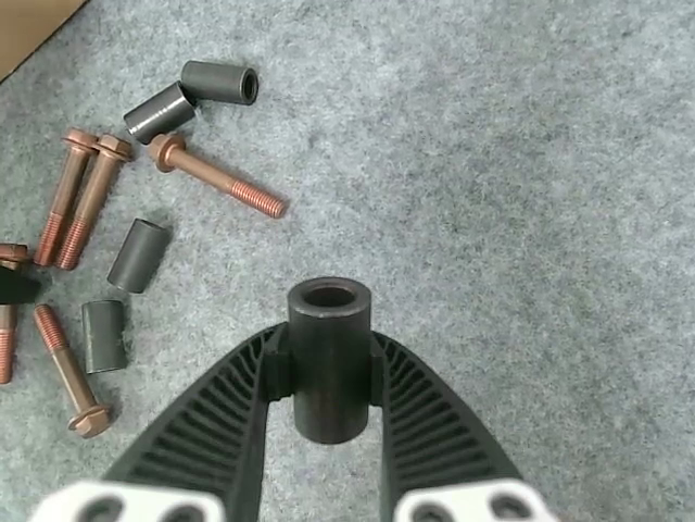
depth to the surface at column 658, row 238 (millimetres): 205
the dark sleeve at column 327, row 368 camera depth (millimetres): 117
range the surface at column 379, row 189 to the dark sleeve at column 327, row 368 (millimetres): 131
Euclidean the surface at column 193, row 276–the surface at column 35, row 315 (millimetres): 88
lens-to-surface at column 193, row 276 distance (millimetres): 248
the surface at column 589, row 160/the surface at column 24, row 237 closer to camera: surface at column 589, row 160
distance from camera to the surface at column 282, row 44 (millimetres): 252
